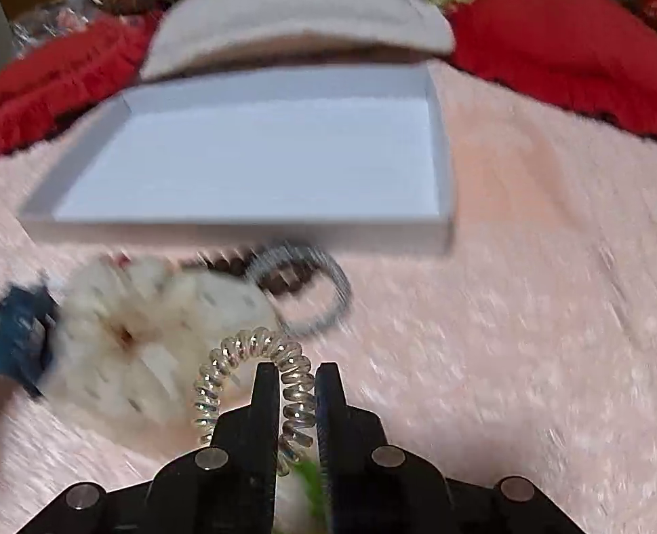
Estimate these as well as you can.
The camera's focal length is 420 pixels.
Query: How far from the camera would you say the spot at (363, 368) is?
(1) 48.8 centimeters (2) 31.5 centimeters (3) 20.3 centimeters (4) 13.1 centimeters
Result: 3
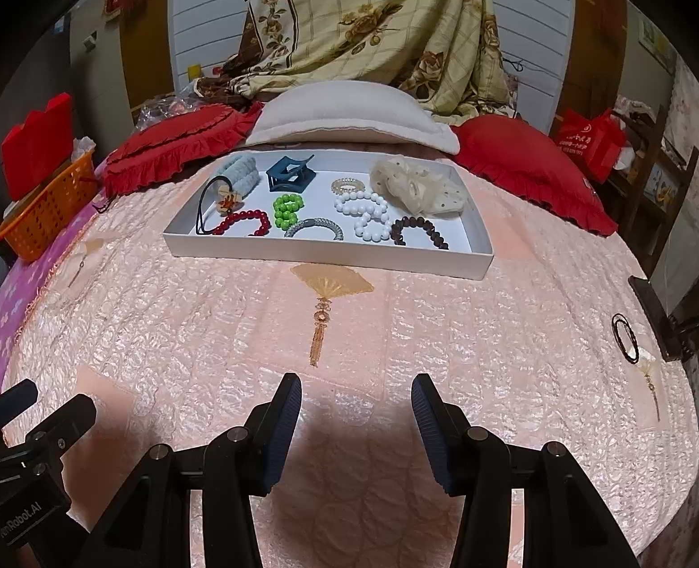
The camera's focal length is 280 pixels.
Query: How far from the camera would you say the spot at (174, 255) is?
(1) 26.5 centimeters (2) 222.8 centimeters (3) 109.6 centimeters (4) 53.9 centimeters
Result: 1
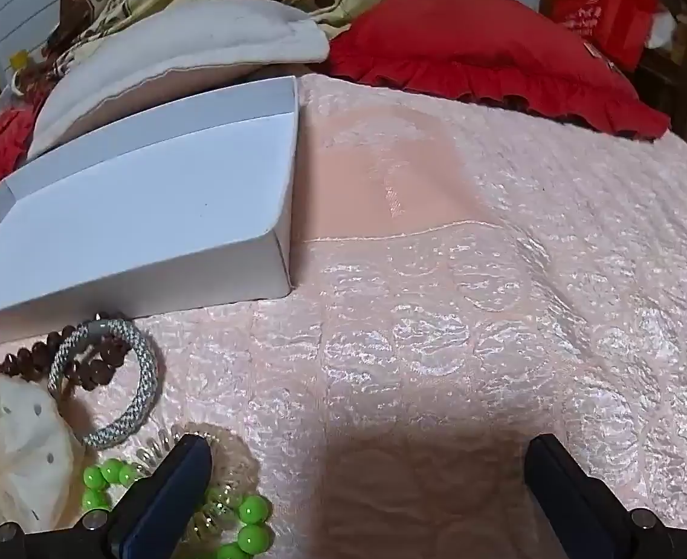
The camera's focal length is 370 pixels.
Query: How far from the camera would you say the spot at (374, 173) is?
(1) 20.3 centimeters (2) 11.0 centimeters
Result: 1
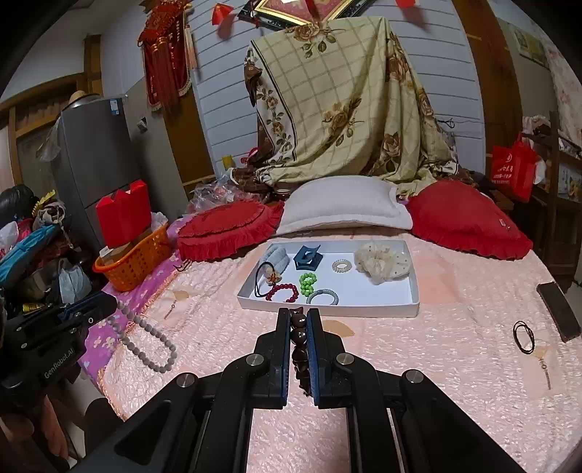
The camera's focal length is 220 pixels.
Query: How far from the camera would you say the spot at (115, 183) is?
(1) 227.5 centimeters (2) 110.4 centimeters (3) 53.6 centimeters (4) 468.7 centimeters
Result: 2
